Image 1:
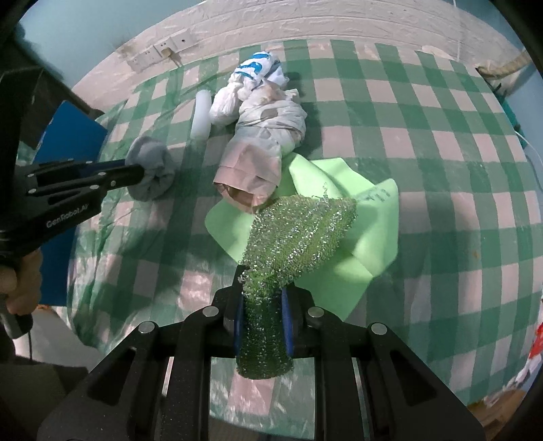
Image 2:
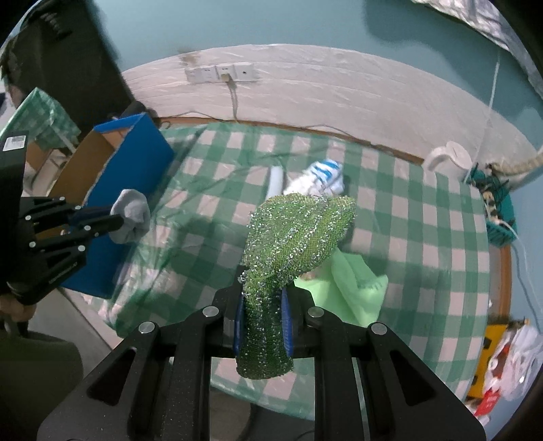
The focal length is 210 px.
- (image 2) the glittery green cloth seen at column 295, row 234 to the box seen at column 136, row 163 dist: 31 cm
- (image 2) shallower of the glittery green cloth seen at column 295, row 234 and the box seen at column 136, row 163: the glittery green cloth
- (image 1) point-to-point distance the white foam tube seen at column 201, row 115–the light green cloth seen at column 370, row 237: 20 cm
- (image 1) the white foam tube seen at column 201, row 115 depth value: 20 cm
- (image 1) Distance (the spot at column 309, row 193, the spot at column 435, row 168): 12 cm
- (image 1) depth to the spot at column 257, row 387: 11 cm
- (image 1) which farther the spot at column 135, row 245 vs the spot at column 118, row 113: the spot at column 118, row 113
